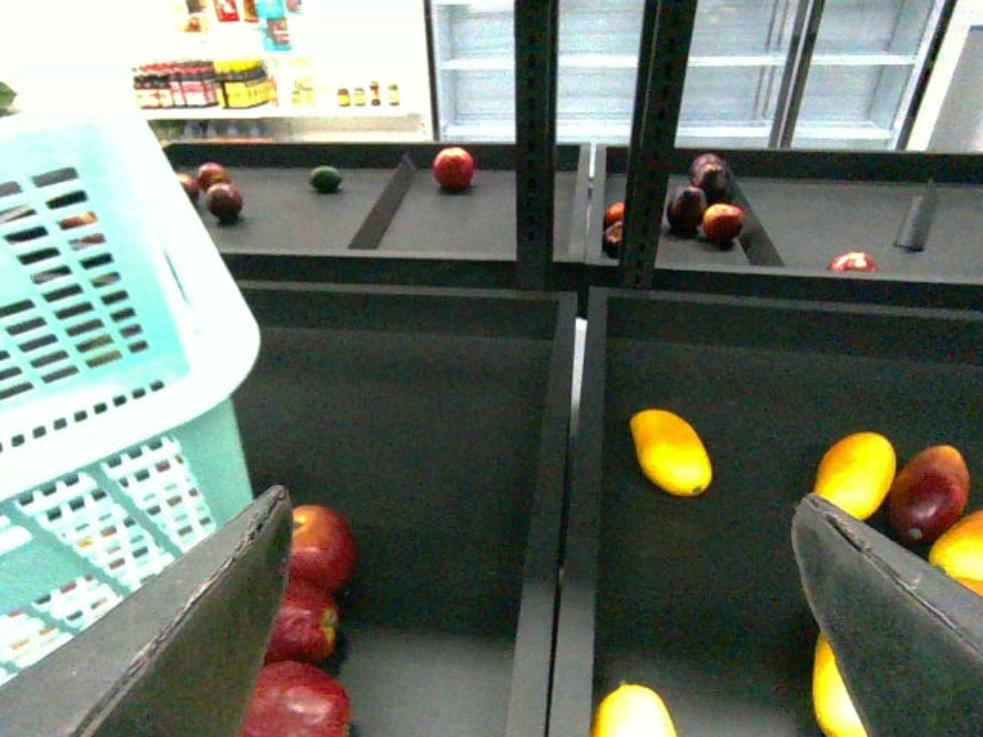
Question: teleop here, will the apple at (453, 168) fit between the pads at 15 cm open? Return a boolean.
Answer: True

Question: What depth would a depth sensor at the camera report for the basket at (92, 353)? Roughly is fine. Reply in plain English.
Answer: Roughly 42 cm.

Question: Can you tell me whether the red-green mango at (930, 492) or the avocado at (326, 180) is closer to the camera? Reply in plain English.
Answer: That's the red-green mango.

